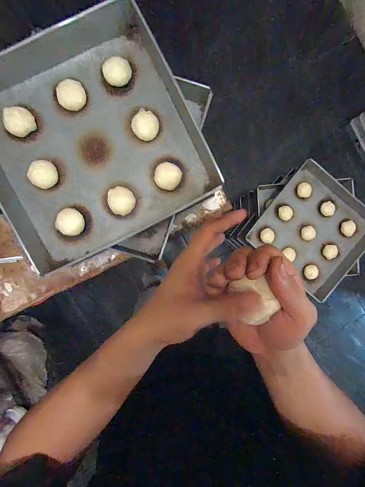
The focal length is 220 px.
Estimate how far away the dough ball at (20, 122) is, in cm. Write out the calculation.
Opposite edges: (2, 122), (36, 122)
Actual size ≈ 7.0 cm
Apparent size = 36 - 2 = 34 px
Distance from the camera = focal length × actual size / apparent size = 220 × 7.0 / 34 = 45.3 cm
